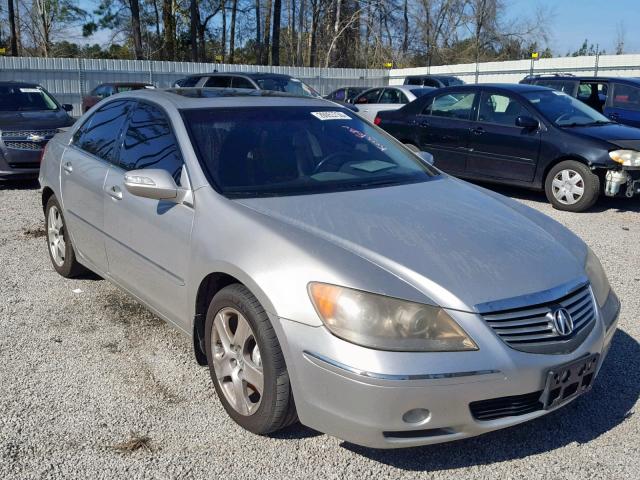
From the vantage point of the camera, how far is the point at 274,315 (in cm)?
267

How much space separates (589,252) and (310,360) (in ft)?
5.66

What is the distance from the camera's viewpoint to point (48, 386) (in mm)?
3504

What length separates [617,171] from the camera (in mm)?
7973

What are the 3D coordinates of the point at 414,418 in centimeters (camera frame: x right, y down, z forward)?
(37, 69, 251)

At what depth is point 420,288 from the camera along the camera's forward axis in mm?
2586

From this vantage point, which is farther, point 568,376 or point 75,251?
point 75,251

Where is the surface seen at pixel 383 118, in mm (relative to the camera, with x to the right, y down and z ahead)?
(1060, -2028, 10805)

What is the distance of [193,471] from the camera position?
277cm

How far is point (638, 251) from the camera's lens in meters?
6.43

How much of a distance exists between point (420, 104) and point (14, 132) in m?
6.15

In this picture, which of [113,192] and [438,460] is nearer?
[438,460]

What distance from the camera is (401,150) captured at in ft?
14.3

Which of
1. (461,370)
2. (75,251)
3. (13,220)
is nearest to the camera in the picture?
(461,370)

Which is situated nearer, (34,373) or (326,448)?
(326,448)

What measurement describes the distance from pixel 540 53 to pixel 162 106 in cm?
4510

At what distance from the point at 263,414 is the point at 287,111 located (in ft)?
6.48

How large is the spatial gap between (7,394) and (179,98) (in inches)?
77.5

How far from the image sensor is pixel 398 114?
10555 mm

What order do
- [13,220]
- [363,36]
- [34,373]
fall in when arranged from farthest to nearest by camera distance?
1. [363,36]
2. [13,220]
3. [34,373]

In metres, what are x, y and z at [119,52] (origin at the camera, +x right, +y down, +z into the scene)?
(-14.65, -13.70, 47.31)

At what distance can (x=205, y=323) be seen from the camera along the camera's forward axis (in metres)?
3.24

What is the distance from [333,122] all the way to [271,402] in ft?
6.70
